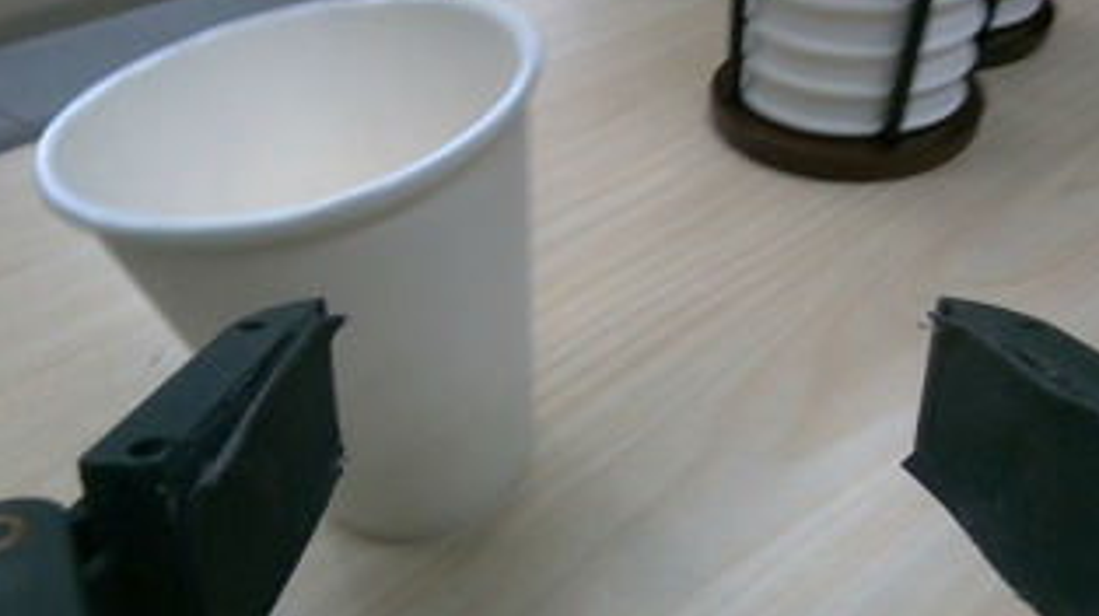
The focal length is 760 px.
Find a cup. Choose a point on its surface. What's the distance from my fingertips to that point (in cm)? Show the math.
Where the fingertips would meet: pixel (632, 335), depth ≈ 11.4 cm
Cup: pixel (351, 246), depth ≈ 10.9 cm
Ahead = object depth − fingertip depth = 10.9 − 11.4 = -0.5 cm
Right of the fingertips ≈ -4.0 cm
Down from the fingertips ≈ -1.3 cm
Total distance = √(ahead² + right² + down²) = √((-0.5)² + (-4.0)² + (-1.3)²) = 4.2 cm
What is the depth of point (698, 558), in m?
0.175
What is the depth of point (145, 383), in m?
0.232
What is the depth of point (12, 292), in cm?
27.1
